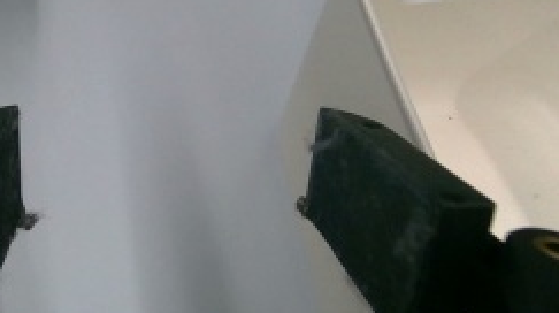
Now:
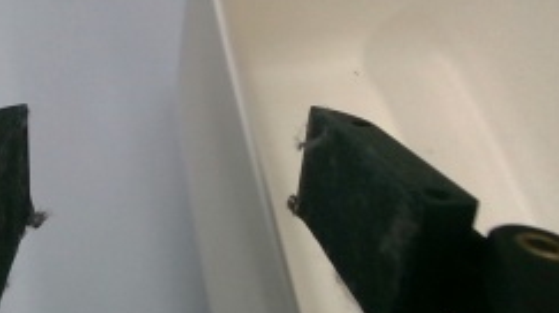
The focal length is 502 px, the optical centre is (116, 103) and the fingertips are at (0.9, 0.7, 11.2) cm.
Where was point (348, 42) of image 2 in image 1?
[443, 88]
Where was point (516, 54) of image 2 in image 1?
out of view
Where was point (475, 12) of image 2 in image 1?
out of view
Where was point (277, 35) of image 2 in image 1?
[373, 78]
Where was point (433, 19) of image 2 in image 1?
[531, 67]
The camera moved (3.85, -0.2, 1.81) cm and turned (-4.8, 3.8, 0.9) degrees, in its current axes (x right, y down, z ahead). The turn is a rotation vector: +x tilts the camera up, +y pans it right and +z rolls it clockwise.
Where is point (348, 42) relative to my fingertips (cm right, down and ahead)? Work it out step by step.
Match in image 1: (443, 88)
Lens distortion: small
Without the rotation = (443, 88) rotated by (4.8, -3.8, -0.9) degrees = (399, 42)
Shift in x = 399 − 348 = 51 px
Pixels from centre = 399 − 116 = 283 px
Depth = (focal length × move right − pixels from centre × move ahead) ÷ shift = (502 × 3.85 − 283 × 1.81) ÷ 51 = (1932.7 − 512.23) ÷ 51 = 1420.47 ÷ 51 = 27.9 cm
Right of the camera = (x − centre x) × depth ÷ focal length = (348 − 116) × 27.9 ÷ 502 = 12.9 cm
Down from the camera = (y − centre y) × depth ÷ focal length = (42 − 103) × 27.9 ÷ 502 = -3.4 cm
From the fingertips = (right, down, depth) − fingertips = (12.9, -3.4, 27.9) − (0.9, 0.7, 11.2) = (12.0, -4.1, 16.7) cm
Between the fingers? no
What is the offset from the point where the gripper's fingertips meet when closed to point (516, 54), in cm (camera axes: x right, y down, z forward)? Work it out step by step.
Match in image 1: out of view, so can't triangulate
Depth by eye ≈ 23.9 cm
Right of the camera ≈ 19.3 cm
Down from the camera ≈ -2.4 cm
From the fingertips = (right, down, depth) − fingertips = (19.3, -2.4, 23.9) − (0.9, 0.7, 11.2) = (18.4, -3.1, 12.7) cm
Between the fingers? no
